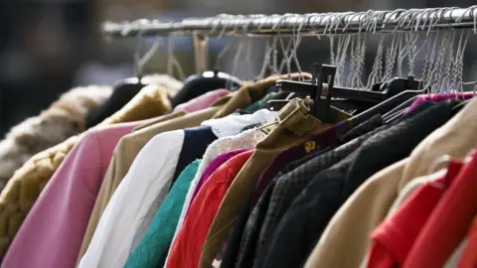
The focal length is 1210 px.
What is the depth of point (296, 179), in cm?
236.6
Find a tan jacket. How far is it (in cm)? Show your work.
Pixel: (150, 131)
Edges: (77, 262), (307, 73)
Apparent size = sqrt((307 - 77)^2 + (262 - 73)^2) = 298 px
Real size: about 75.1 cm
Depth = focal length * real size / apparent size = 1210 * 75.1 / 298 = 304.9 cm
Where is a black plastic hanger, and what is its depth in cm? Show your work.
Pixel: (331, 91)
Edges: (280, 89), (422, 91)
Apparent size = sqrt((422 - 280)^2 + (91 - 89)^2) = 142 px
Real size: about 32.3 cm
Depth = focal length * real size / apparent size = 1210 * 32.3 / 142 = 275.2 cm
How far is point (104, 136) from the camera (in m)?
3.137
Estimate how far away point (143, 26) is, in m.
3.921
